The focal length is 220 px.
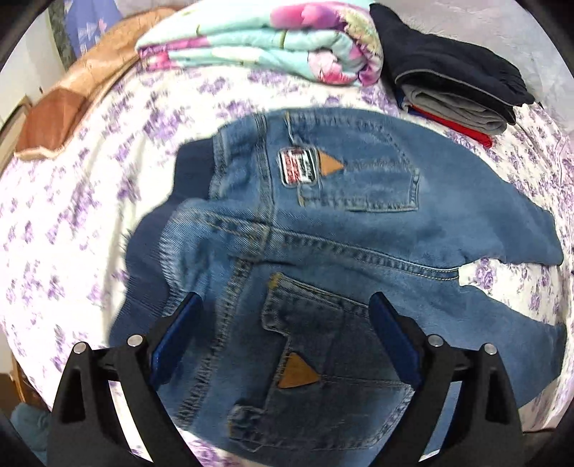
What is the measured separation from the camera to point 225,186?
0.153 m

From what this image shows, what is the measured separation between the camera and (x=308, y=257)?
135 mm

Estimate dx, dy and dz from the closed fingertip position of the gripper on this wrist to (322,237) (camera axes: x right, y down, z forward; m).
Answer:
(0.024, -0.034, 0.009)

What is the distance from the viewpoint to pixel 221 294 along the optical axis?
0.123 metres

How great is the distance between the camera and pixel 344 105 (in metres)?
0.226

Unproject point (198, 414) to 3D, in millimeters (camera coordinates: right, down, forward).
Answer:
(-52, 106, 93)

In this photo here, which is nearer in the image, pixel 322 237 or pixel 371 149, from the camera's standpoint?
pixel 322 237

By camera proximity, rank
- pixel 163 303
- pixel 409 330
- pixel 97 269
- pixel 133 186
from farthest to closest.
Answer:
pixel 133 186, pixel 97 269, pixel 163 303, pixel 409 330

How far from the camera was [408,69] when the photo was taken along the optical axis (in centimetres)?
17.6

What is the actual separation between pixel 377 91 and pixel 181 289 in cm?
32.4

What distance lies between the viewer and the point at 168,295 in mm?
120

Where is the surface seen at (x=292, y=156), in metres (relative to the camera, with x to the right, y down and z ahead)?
(0.006, -0.063, 0.168)

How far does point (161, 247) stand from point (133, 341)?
0.073 meters

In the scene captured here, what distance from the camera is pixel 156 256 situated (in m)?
0.124

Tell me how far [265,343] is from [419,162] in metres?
0.193

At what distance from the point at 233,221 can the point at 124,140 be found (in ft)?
0.711

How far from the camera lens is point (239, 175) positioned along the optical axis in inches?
6.22

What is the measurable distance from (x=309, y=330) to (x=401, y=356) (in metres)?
0.060

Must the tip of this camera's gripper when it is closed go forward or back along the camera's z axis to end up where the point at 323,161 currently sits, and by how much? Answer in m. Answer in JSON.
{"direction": "forward", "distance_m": 0.039}

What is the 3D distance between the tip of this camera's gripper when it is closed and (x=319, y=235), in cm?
4.3

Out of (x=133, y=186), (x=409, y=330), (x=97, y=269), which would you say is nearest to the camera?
(x=409, y=330)

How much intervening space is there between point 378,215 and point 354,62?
9.11 inches

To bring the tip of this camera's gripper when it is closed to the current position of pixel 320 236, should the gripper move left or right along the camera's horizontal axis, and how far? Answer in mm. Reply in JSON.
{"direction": "right", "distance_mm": 23}

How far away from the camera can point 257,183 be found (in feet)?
0.514

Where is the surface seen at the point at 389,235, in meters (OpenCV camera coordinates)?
(0.074, -0.001, 0.145)

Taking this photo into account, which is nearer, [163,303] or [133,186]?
[163,303]

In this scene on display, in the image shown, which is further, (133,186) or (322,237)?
(133,186)
